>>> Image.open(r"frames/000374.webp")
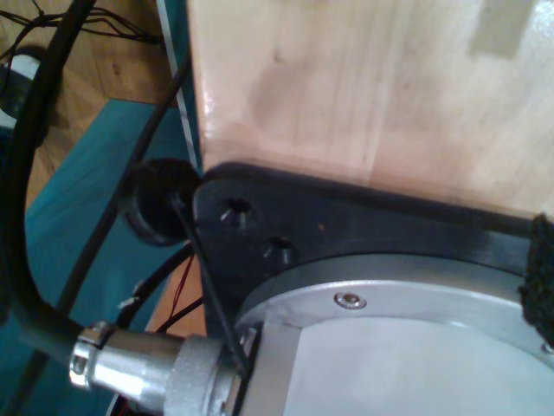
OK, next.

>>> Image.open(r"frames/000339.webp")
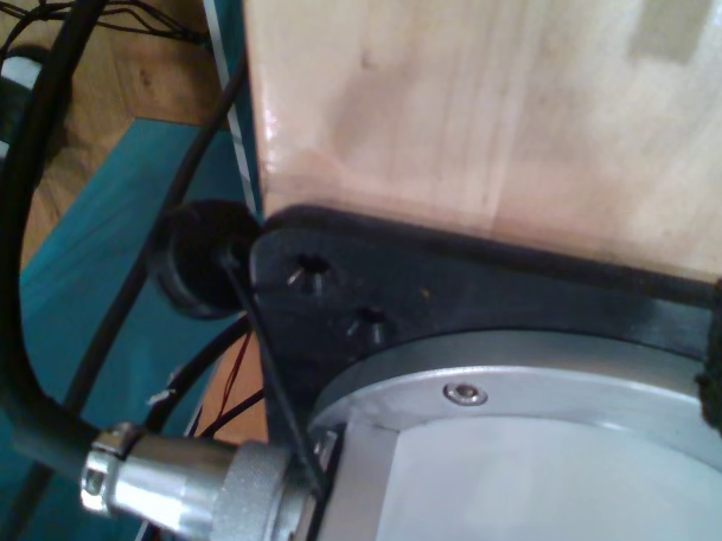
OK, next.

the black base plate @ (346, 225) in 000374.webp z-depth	0.131 m
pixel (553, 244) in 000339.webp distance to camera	0.125 m
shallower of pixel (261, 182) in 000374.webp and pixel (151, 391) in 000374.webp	pixel (261, 182) in 000374.webp
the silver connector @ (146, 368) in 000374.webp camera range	0.149 m
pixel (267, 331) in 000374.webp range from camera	0.153 m
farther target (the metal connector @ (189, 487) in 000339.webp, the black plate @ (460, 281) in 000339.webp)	the metal connector
